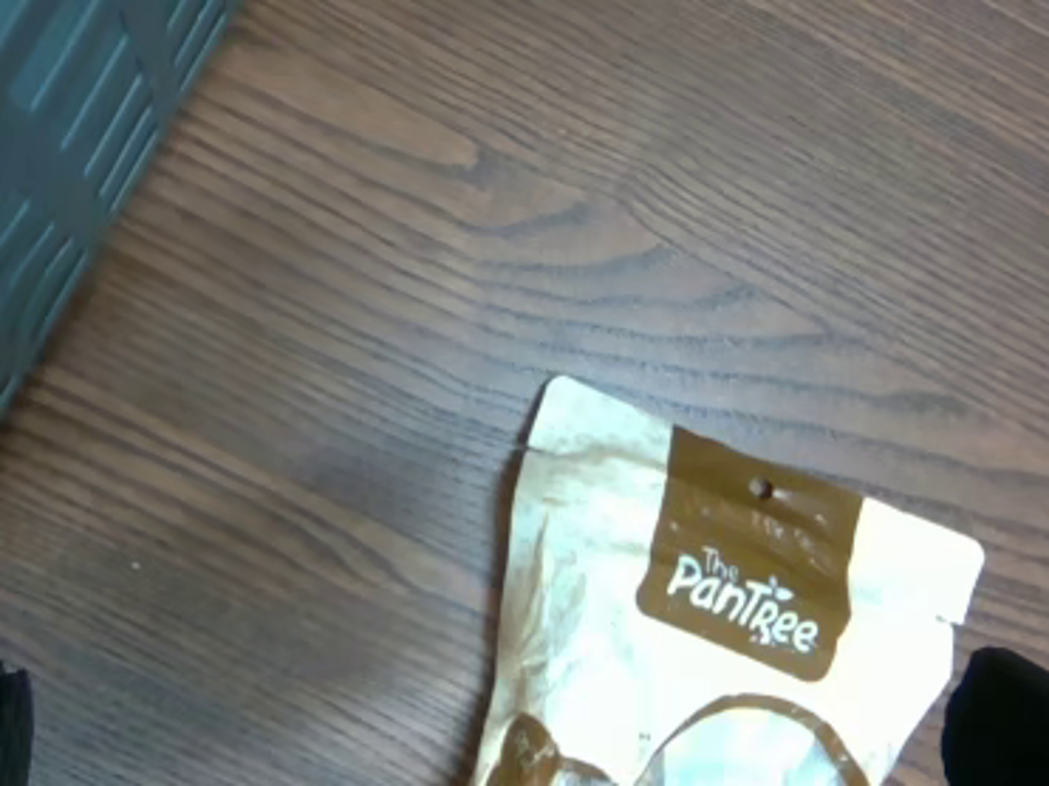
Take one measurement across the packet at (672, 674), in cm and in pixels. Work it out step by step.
Real size ≈ 13.5 cm
Opposite edges: (501, 628), (907, 739)
Size in pixels = sqrt((907 - 501)^2 + (739 - 628)^2) = 421 px
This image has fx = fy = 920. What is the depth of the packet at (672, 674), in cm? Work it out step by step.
Depth = focal length * real size / size in pixels = 920 * 13.5 / 421 = 29.5 cm
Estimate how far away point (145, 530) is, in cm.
27.8
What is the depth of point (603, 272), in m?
0.30
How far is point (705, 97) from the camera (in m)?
0.31
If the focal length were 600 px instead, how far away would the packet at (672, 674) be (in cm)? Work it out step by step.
Depth = focal length * real size / size in pixels = 600 * 13.5 / 421 = 19.2 cm
